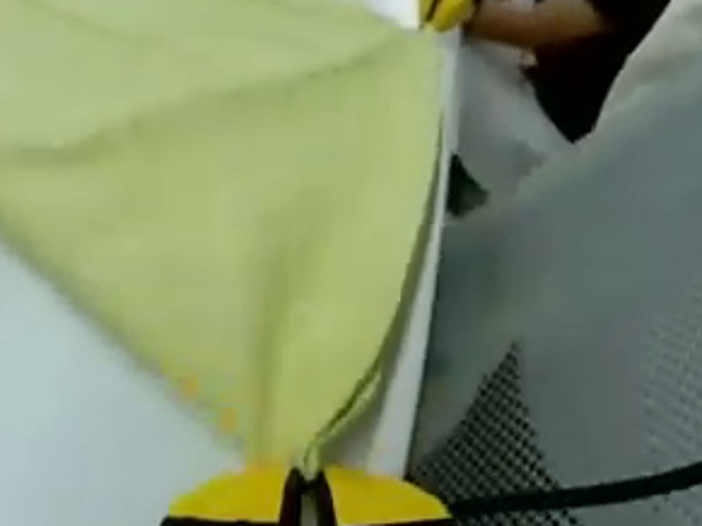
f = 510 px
As for the point at (27,442) and the point at (174,102), the farther away is the point at (174,102).
The point at (172,408) has a depth from the camera of 0.13 m.
From the lens, the point at (413,240) is about 0.20 m away.
A string stretched from the point at (201,252) to the point at (174,102) would measure 0.08 m.
The distance from the camera to the point at (302,237) comes out to 0.18 m.
Weighing the point at (360,88) against the point at (201,252) for camera distance, the nearer is the point at (201,252).
The estimated distance from the point at (302,237) to the point at (172,408) is 0.08 m.
